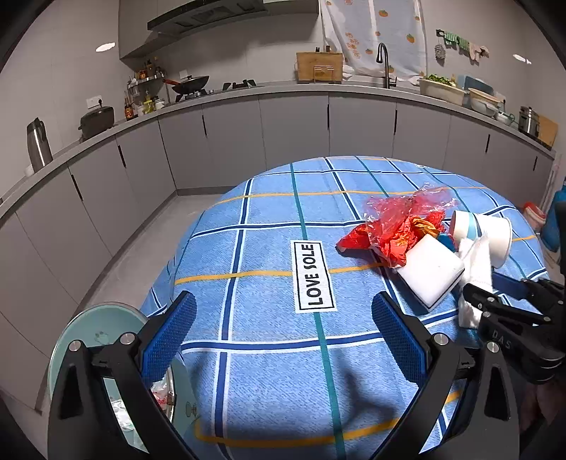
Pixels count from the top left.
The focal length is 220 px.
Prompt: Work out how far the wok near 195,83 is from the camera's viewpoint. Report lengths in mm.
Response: Roughly 1309 mm.

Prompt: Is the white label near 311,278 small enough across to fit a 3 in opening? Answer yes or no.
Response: yes

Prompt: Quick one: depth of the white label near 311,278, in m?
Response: Around 0.214 m.

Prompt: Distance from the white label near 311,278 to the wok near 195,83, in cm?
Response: Roughly 177.6 cm in a straight line.

